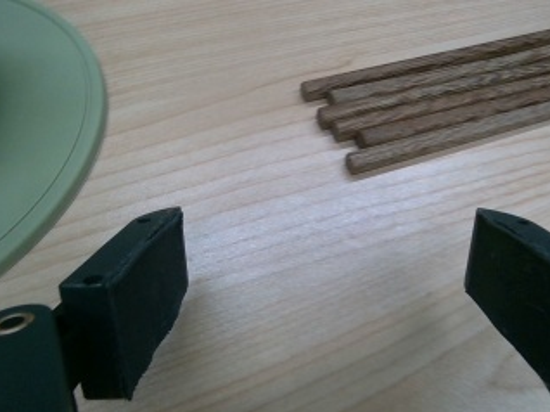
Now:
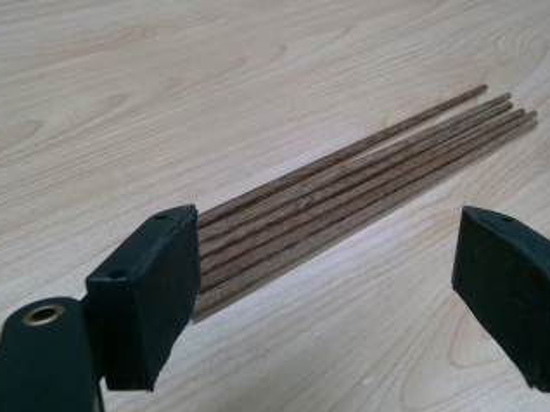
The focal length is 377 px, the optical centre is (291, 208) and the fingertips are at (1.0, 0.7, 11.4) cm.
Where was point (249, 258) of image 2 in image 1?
[426, 121]
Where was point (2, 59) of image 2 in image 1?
out of view
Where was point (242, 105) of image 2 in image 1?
out of view
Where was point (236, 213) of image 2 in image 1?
[407, 75]
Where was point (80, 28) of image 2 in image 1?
out of view
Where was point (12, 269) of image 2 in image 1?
[155, 90]
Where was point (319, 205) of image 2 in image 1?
[507, 83]
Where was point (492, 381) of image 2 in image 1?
out of view
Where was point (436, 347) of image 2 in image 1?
out of view
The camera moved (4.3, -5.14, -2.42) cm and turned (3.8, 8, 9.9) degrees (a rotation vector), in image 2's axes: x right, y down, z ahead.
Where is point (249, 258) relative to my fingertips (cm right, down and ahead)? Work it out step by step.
Same point in image 1: (426, 121)
Lens distortion: small
Corrected for the turn = (426, 121) rotated by (-3.8, -8, -9.9) degrees = (354, 133)
Shift in y = 133 − 258 = -125 px
Pixels from centre = 133 − 208 = -75 px
Depth = (focal length × move down − pixels from centre × move ahead) / shift = (377 × (-5.14) − (-75) × (-2.42)) / (-125) = (-1937.78 − 181.5) / (-125) = -2119.28 / (-125) = 17.0 cm
Right of the camera = (x − centre x) × depth / focal length = (249 − 291) × 17.0 / 377 = -1.9 cm
Down from the camera = (y − centre y) × depth / focal length = (258 − 208) × 17.0 / 377 = 2.3 cm
From the fingertips = (right, down, depth) − fingertips = (-1.9, 2.3, 17.0) − (1.0, 0.7, 11.4) = (-2.9, 1.6, 5.6) cm
Would closing now pinch that exact spot? no
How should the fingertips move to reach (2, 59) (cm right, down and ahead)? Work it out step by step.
Same point in image 1: out of view, so can't triangulate
Depth ≈ 23.8 cm
Right of the camera ≈ -18.4 cm
Down from the camera ≈ -9.5 cm
From the fingertips = (right, down, depth) − fingertips = (-18.4, -9.5, 23.8) − (1.0, 0.7, 11.4) = (-19.4, -10.2, 12.4) cm
Would closing now pinch that exact spot? no
